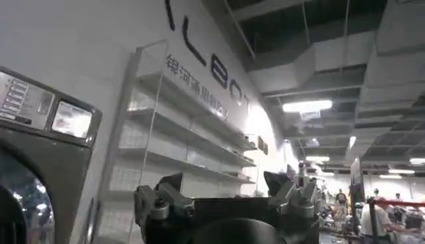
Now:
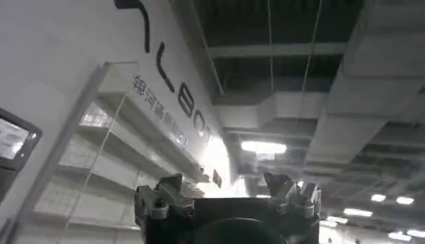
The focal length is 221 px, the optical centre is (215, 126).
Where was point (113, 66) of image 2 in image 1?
[145, 50]
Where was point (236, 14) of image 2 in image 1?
out of view
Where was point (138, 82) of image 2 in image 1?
[170, 61]
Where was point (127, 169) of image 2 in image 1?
[177, 146]
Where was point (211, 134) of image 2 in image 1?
[250, 102]
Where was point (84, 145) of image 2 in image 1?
[136, 128]
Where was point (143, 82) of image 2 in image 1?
[175, 61]
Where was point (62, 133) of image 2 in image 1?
[115, 121]
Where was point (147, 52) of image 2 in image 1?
[173, 29]
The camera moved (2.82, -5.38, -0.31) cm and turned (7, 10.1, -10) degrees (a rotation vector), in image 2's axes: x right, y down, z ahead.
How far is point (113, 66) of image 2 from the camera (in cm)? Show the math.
In image 1: (145, 50)
Lens distortion: small
Without the rotation = (145, 50) rotated by (-7, -10.1, 10) degrees = (116, 60)
Parallax in y = 60 - 66 = -6 px, too small to triangulate
Estimated depth: about 197.1 cm
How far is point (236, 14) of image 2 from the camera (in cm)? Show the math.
In image 1: out of view, so can't triangulate
Estimated depth: about 437.1 cm
